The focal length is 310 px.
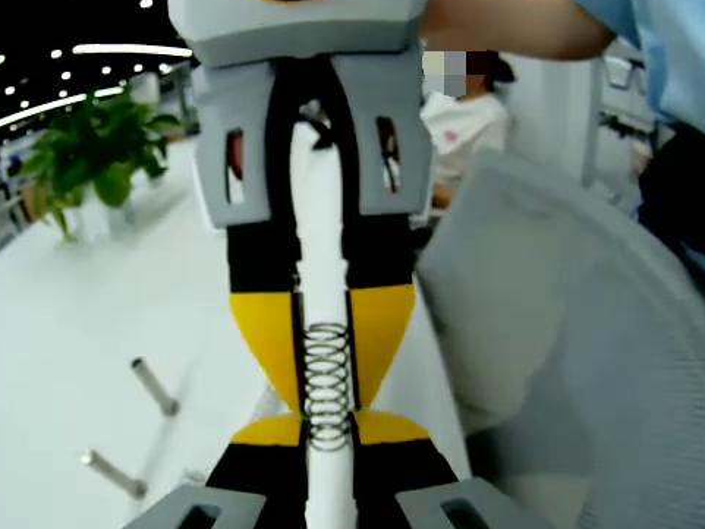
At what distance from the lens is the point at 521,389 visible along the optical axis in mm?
188

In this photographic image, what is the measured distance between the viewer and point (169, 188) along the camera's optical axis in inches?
27.93

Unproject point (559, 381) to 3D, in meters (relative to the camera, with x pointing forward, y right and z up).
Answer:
(0.168, 0.143, -0.078)

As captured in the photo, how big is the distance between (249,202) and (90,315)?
362 mm

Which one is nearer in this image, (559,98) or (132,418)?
(132,418)

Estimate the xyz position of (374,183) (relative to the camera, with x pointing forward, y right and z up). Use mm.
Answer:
(96, 7, 25)

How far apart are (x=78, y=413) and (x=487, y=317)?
14.55 inches

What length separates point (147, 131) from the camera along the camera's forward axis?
46.3 cm

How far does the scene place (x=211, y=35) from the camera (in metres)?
0.07

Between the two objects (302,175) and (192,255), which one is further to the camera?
(302,175)

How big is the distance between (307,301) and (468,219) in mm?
182

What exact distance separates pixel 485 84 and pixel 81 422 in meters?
1.16

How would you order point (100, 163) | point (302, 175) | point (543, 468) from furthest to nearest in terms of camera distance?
point (302, 175) > point (100, 163) > point (543, 468)

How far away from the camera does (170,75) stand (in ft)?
13.49

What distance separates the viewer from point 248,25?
6.7cm

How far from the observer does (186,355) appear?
0.809 feet

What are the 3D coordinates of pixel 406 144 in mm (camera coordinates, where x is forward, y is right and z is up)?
(96, 18, 39)

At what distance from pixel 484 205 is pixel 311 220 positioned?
0.27 meters

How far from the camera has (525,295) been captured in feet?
0.70

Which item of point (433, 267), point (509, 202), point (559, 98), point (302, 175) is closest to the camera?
point (509, 202)

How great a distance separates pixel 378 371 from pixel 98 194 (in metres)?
0.56

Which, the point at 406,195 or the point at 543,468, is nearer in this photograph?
the point at 406,195

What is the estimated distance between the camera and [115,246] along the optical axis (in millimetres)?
441
